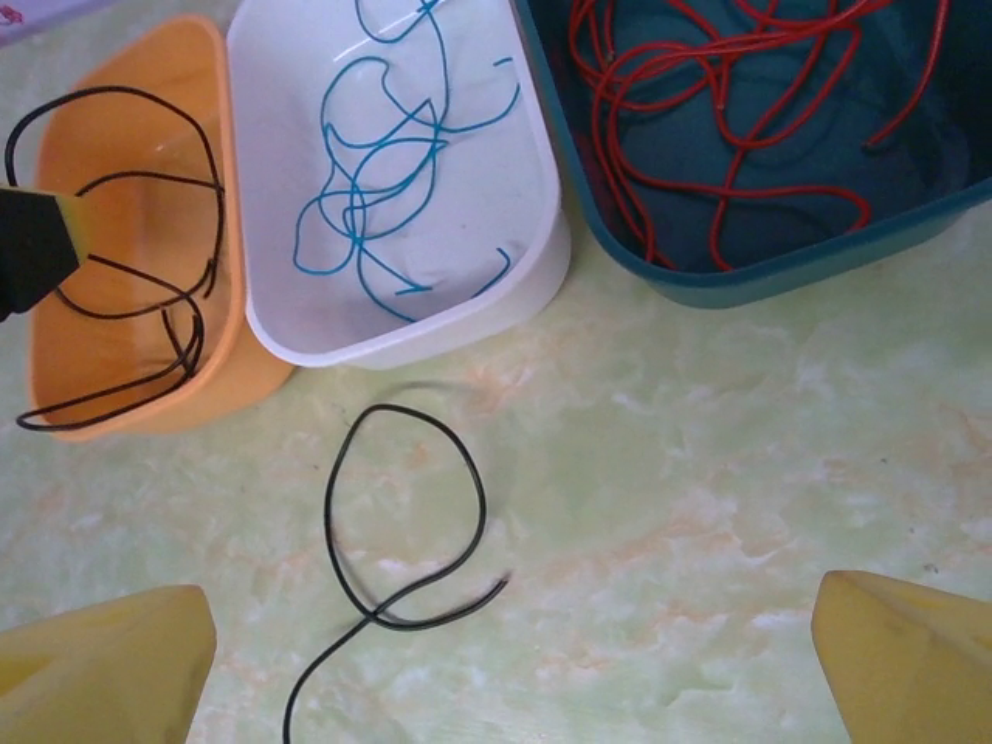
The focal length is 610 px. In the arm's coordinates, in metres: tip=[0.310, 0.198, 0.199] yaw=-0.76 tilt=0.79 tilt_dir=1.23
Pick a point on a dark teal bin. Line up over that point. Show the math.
Dark teal bin: at (806, 264)
Spot straight below the gripper: (675, 561)
Gap right in the image ~ 0.063 m
Gap up in the image ~ 0.098 m
Image right, in the arm's axes = (cos(yaw), sin(yaw)) = (cos(-0.76), sin(-0.76)) = (0.725, -0.689)
Image up, in the arm's axes = (-sin(yaw), cos(yaw)) = (0.689, 0.725)
Move = gap right * image right + gap up * image up = 0.063 * (0.725, -0.689) + 0.098 * (0.689, 0.725) = (0.113, 0.028) m
Goal = tip + move = (0.310, 0.198) + (0.113, 0.028) = (0.423, 0.226) m
Length of the move = sqrt(0.113**2 + 0.028**2) = 0.116 m
Lined up to begin with (within 0.02 m)? 0.116 >= 0.02, so no
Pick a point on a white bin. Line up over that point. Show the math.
White bin: at (465, 318)
Spot straight below the gripper: (675, 561)
Gap right in the image ~ -0.065 m
Gap up in the image ~ 0.099 m
Image right, in the arm's axes = (cos(yaw), sin(yaw)) = (cos(-0.76), sin(-0.76)) = (0.725, -0.689)
Image up, in the arm's axes = (-sin(yaw), cos(yaw)) = (0.689, 0.725)
Move = gap right * image right + gap up * image up = -0.065 * (0.725, -0.689) + 0.099 * (0.689, 0.725) = (0.021, 0.117) m
Goal = tip + move = (0.310, 0.198) + (0.021, 0.117) = (0.331, 0.315) m
Length of the move = sqrt(0.021**2 + 0.117**2) = 0.119 m
Lined up to begin with (within 0.02 m)? 0.119 >= 0.02, so no
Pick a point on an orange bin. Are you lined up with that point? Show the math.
Orange bin: at (172, 406)
Spot straight below the gripper: (675, 561)
Gap right in the image ~ -0.225 m
Gap up in the image ~ 0.077 m
Image right, in the arm's axes = (cos(yaw), sin(yaw)) = (cos(-0.76), sin(-0.76)) = (0.725, -0.689)
Image up, in the arm's axes = (-sin(yaw), cos(yaw)) = (0.689, 0.725)
Move = gap right * image right + gap up * image up = -0.225 * (0.725, -0.689) + 0.077 * (0.689, 0.725) = (-0.110, 0.211) m
Goal = tip + move = (0.310, 0.198) + (-0.110, 0.211) = (0.200, 0.409) m
Length of the move = sqrt((-0.110)**2 + 0.211**2) = 0.238 m
Lined up (within 0.02 m)? 0.238 >= 0.02, so no
